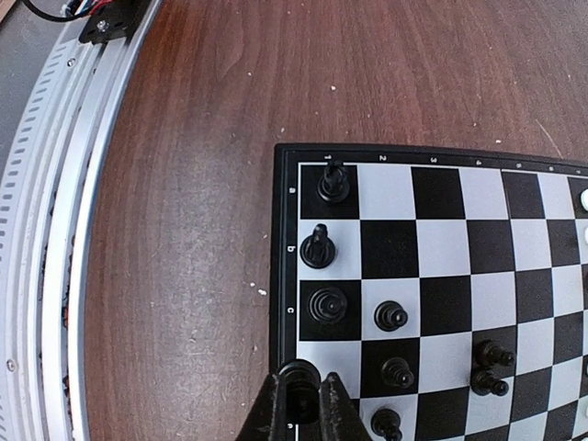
How far from the camera would you say the surface at (179, 42) is?
1. 223 millimetres 2. 321 millimetres
=> 1. 223 millimetres
The surface at (48, 199) is how far from the camera?
1. 336 millimetres 2. 191 millimetres 3. 590 millimetres
=> 2. 191 millimetres
Distance, the surface at (552, 142) to the surface at (474, 60)?
1. 94 millimetres 2. 44 millimetres 3. 20 millimetres
=> 1. 94 millimetres
Is the surface at (175, 359) in front of the surface at (123, 107), as seen from the camera?
1. Yes 2. No
=> 1. Yes
The surface at (552, 142) — depth?
1. 189 millimetres 2. 301 millimetres
=> 1. 189 millimetres
